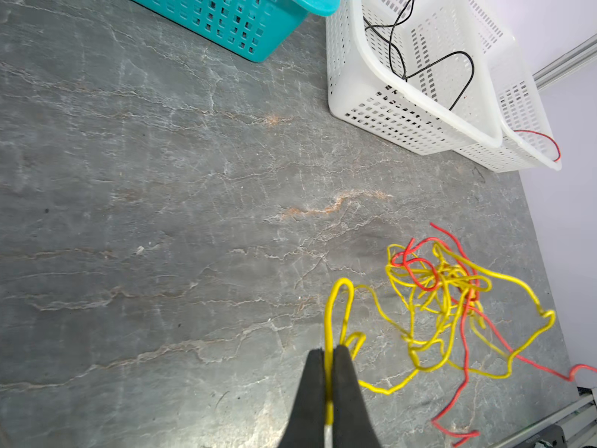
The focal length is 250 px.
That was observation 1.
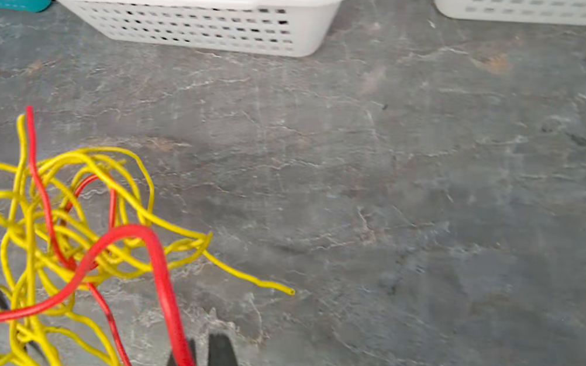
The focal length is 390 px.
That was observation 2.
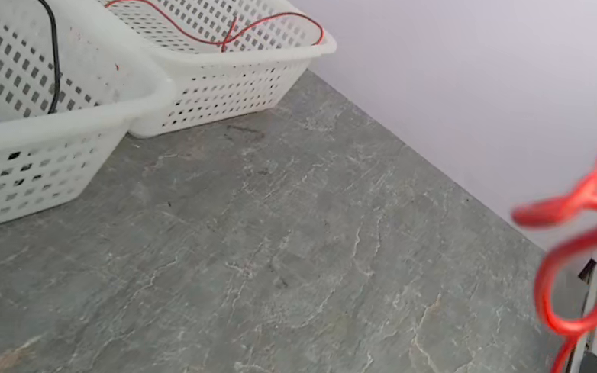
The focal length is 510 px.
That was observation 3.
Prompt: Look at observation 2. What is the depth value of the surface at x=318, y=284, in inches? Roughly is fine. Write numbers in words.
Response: ten inches

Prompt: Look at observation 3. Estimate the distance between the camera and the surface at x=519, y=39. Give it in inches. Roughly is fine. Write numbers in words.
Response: twenty-six inches

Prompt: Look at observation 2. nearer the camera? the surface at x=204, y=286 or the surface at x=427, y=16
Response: the surface at x=204, y=286

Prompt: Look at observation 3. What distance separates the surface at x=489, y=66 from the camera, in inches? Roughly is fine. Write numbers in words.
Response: twenty-eight inches

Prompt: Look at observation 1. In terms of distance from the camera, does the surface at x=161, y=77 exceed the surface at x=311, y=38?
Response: nope

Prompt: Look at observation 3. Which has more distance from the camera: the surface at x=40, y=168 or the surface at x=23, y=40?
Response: the surface at x=23, y=40

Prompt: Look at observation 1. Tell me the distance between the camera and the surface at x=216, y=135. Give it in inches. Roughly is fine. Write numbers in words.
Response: ten inches

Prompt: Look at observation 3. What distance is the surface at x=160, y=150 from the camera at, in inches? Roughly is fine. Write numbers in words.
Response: twenty-one inches

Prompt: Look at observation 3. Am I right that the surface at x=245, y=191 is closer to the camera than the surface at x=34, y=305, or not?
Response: nope

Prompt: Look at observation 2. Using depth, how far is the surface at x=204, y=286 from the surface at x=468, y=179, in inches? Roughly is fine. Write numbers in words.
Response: seven inches

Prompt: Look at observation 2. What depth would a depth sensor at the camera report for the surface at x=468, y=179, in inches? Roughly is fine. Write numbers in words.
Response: eleven inches

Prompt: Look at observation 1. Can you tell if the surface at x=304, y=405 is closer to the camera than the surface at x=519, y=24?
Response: yep

